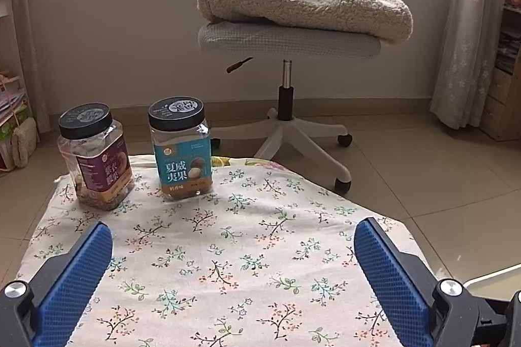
Is the blue-label jar at pixel column 182, row 151's pixel x-coordinate greater than half the image width?
A. yes
B. no
Answer:
B. no
Could the gripper sweep through the whole right half of the photo and hit the purple-label jar at pixel column 96, row 158?
A. yes
B. no
Answer:
B. no
Would a right-to-left scan of this photo reach the blue-label jar at pixel column 182, row 151 before the purple-label jar at pixel column 96, row 158?
A. yes
B. no
Answer:
A. yes
